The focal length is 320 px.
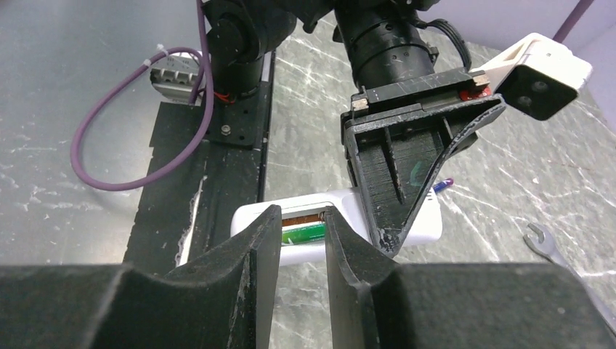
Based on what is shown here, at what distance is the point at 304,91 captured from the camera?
1.504ft

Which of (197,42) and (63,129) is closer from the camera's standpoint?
(63,129)

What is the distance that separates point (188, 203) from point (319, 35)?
0.359m

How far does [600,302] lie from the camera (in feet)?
1.383

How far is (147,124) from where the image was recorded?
360mm

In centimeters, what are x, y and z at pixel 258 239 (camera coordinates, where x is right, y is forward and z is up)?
(-1.7, 10.0, -2.1)

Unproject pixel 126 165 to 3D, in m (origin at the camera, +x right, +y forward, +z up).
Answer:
(-0.198, 0.331, 0.008)

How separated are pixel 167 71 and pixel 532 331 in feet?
1.465

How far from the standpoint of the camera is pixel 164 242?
0.306 meters

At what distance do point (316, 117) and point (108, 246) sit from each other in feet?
0.941

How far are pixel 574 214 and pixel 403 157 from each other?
46.5cm

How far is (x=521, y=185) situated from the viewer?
0.492 meters

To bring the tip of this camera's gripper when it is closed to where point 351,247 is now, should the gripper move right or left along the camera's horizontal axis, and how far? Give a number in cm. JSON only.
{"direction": "right", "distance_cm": 1.7}

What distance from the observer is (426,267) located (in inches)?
1.33

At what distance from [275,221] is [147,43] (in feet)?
1.311

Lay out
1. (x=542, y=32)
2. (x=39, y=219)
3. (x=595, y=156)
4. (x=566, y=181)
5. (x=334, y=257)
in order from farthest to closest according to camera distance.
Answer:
(x=542, y=32) > (x=595, y=156) > (x=566, y=181) > (x=39, y=219) > (x=334, y=257)

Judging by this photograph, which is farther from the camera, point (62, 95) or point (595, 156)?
point (595, 156)

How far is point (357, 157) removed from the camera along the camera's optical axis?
0.196m

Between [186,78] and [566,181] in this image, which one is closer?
[186,78]

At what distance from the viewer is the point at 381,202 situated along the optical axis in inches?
7.74

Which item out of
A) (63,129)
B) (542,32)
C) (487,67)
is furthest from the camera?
(542,32)

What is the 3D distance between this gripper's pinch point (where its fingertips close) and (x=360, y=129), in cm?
7.2

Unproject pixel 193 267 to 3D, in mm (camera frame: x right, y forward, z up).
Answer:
(-29, 77, -23)

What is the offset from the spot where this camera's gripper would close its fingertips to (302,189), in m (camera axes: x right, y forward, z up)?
(-0.008, 0.233, -0.001)

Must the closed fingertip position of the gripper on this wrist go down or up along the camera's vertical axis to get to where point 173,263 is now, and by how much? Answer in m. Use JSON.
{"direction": "down", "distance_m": 0.067}

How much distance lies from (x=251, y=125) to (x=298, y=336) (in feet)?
0.796

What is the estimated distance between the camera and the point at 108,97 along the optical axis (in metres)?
0.359
